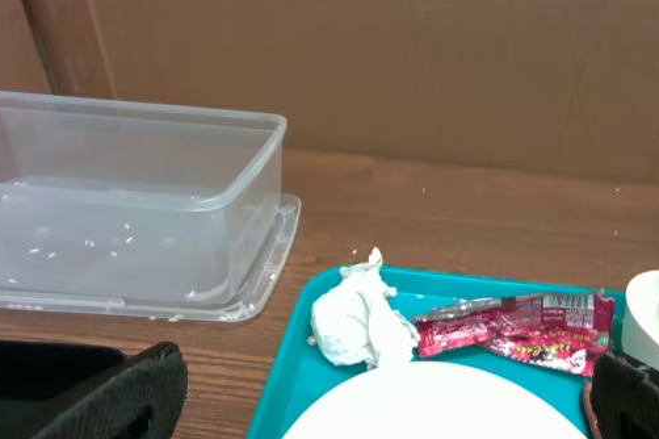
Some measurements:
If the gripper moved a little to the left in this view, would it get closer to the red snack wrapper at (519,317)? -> no
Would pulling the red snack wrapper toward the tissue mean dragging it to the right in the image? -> no
